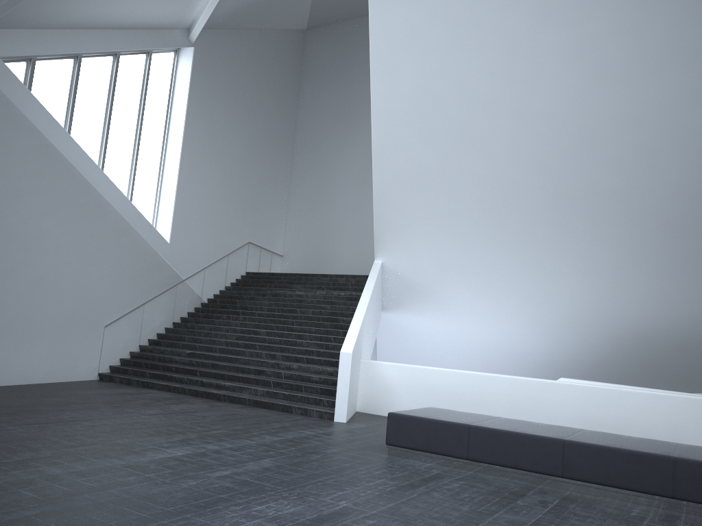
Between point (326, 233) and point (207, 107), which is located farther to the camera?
point (326, 233)

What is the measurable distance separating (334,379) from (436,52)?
22.0ft

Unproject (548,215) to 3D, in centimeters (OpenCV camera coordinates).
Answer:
(407, -98, 1252)

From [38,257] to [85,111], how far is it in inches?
158

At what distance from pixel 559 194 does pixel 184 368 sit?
9.09 meters

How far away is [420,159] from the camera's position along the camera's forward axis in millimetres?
13506

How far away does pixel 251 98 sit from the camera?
2175 centimetres

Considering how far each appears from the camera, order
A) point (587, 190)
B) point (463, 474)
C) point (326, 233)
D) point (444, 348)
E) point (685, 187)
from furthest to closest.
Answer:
1. point (326, 233)
2. point (444, 348)
3. point (587, 190)
4. point (685, 187)
5. point (463, 474)

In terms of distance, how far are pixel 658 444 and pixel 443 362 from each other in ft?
37.5

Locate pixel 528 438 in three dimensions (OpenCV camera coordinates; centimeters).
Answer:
(213, 211, 730)

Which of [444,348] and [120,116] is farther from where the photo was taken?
[444,348]

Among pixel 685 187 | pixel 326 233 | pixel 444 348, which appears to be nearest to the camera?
pixel 685 187

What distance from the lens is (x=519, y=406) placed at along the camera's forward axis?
11.1m

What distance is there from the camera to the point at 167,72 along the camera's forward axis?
58.0ft

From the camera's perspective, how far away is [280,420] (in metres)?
10.5

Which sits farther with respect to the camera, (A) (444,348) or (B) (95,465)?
(A) (444,348)

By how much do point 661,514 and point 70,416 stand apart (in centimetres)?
788

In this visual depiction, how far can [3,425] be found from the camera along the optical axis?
7846mm

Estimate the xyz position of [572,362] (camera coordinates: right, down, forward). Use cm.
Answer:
(556, 250, 1525)

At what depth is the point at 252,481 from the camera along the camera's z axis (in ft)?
20.2

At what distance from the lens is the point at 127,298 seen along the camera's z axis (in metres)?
15.4

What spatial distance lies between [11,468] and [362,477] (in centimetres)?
351

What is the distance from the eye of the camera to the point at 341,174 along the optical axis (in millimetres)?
24538
